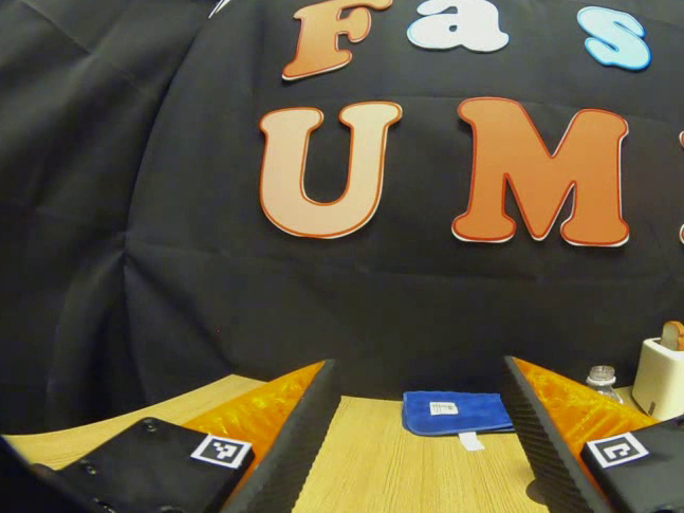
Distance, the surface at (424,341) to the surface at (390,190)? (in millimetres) 323 mm
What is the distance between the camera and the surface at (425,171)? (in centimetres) 56.7 cm
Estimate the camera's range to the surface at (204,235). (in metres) 0.692 m
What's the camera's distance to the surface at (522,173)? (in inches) 20.1 in
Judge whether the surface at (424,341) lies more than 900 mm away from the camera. No
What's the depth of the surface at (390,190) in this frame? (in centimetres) 58.7 cm
